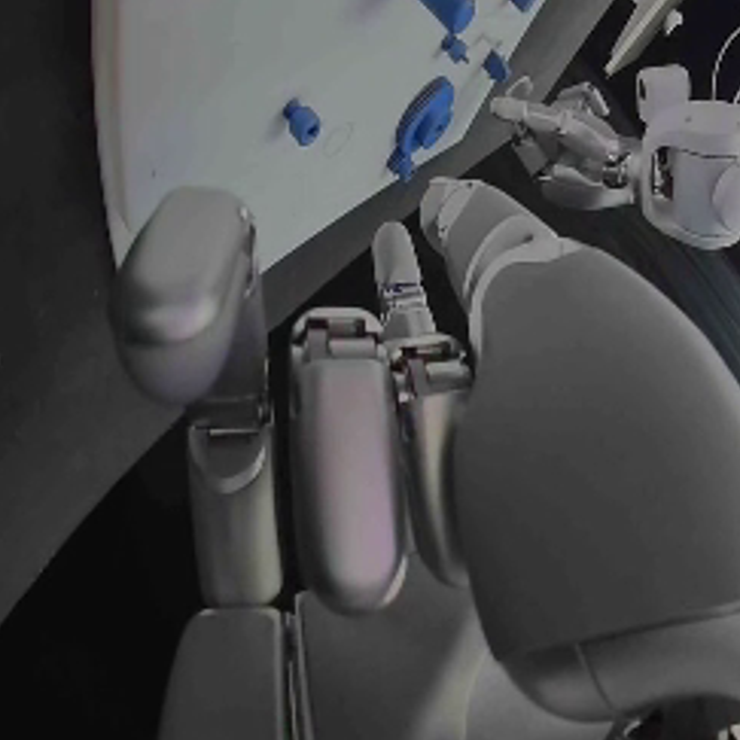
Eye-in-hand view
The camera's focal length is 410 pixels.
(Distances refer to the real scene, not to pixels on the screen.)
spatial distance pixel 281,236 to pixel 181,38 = 0.173 metres
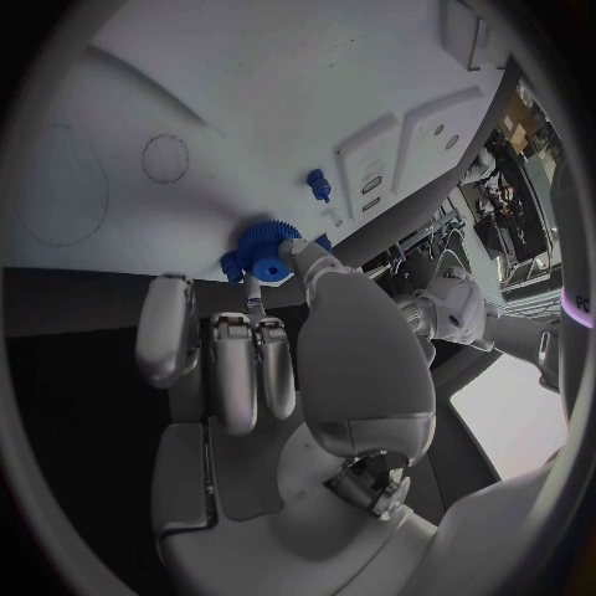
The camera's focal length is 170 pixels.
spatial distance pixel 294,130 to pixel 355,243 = 0.291 metres
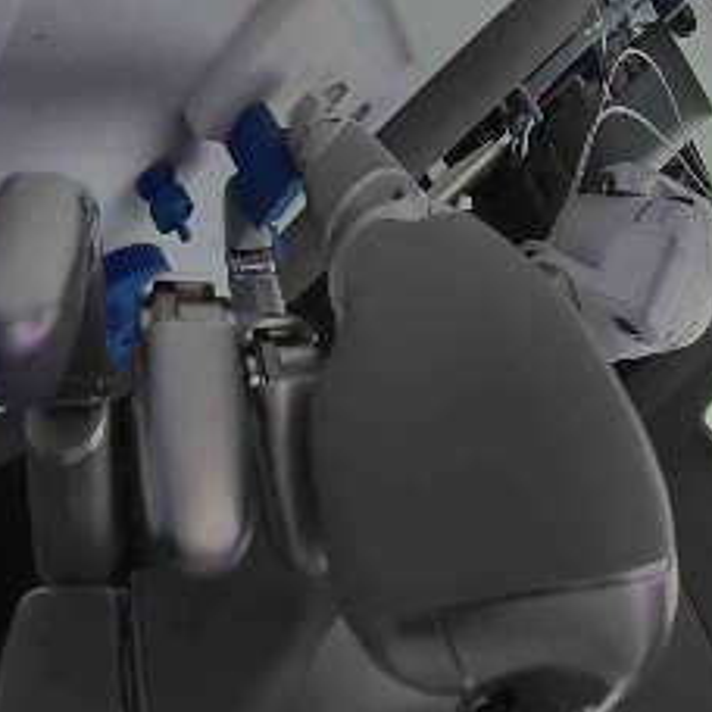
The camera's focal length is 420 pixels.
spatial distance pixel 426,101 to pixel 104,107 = 0.269 metres
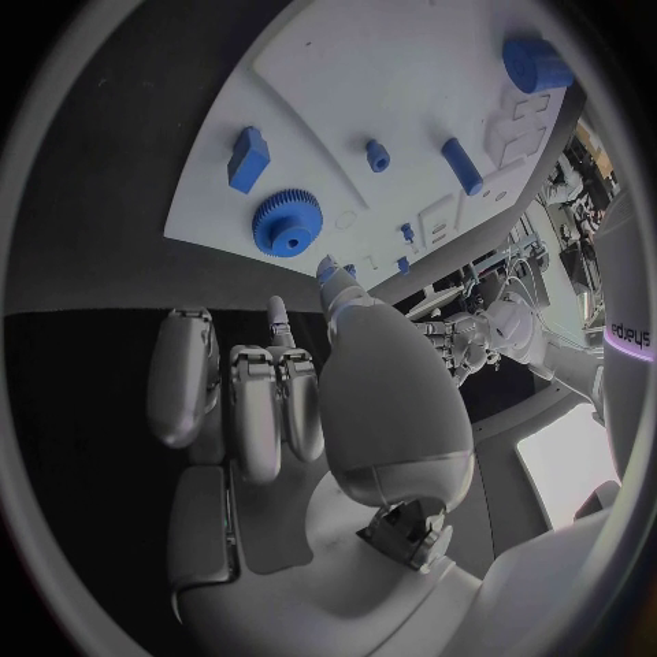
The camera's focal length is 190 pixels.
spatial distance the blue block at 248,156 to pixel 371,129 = 0.073 metres
